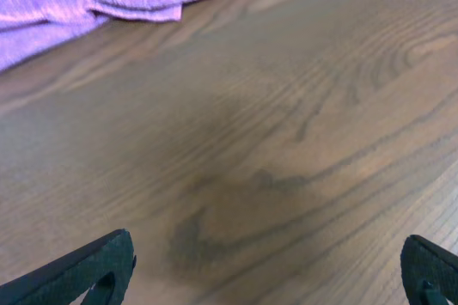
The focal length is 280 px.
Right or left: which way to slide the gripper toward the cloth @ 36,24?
The answer is left.
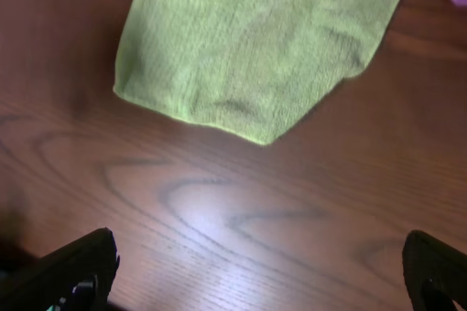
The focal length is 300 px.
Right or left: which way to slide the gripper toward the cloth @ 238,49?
The answer is left.
